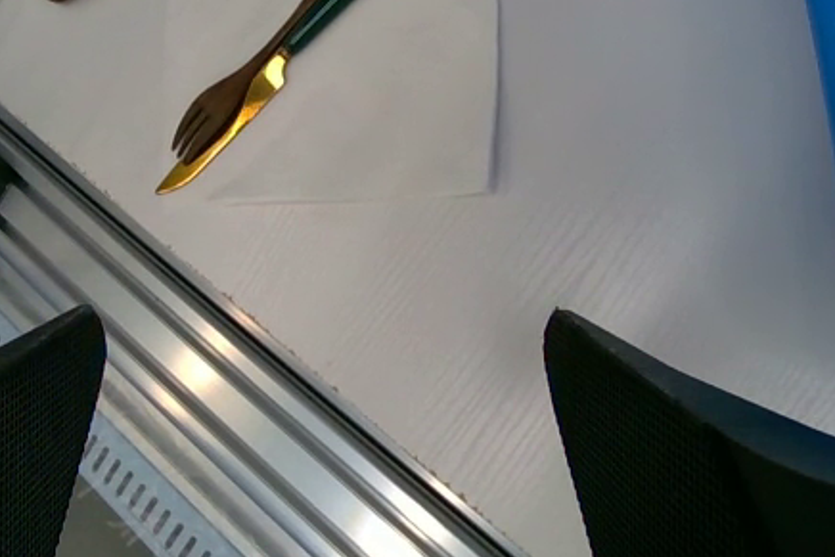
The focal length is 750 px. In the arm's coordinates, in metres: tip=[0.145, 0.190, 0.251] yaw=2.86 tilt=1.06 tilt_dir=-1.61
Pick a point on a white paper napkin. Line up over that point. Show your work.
White paper napkin: pixel (382, 115)
Where the gripper would land: (515, 329)
Offset right in the picture: about -0.067 m
Offset up in the picture: about 0.113 m
Picture right, in the arm's axes = (cos(yaw), sin(yaw)) = (cos(2.86), sin(2.86)) = (-0.961, 0.278)
Picture up, in the arm's axes = (-sin(yaw), cos(yaw)) = (-0.278, -0.961)
Move = offset right * picture right + offset up * picture up = -0.067 * (-0.961, 0.278) + 0.113 * (-0.278, -0.961) = (0.033, -0.127) m
New position = tip + move = (0.145, 0.190) + (0.033, -0.127) = (0.178, 0.063) m
Length of the move = sqrt(0.033^2 + (-0.127)^2) = 0.131 m
Lined up to begin with (within 0.02 m)? 0.131 >= 0.02, so no
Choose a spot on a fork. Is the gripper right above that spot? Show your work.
Fork: pixel (211, 111)
Where the gripper would land: (515, 329)
Offset right in the picture: about -0.170 m
Offset up in the picture: about 0.125 m
Picture right, in the arm's axes = (cos(yaw), sin(yaw)) = (cos(2.86), sin(2.86)) = (-0.961, 0.278)
Picture up, in the arm's axes = (-sin(yaw), cos(yaw)) = (-0.278, -0.961)
Move = offset right * picture right + offset up * picture up = -0.170 * (-0.961, 0.278) + 0.125 * (-0.278, -0.961) = (0.129, -0.167) m
New position = tip + move = (0.145, 0.190) + (0.129, -0.167) = (0.274, 0.023) m
Length of the move = sqrt(0.129^2 + (-0.167)^2) = 0.211 m
Lined up (within 0.02 m)? 0.211 >= 0.02, so no
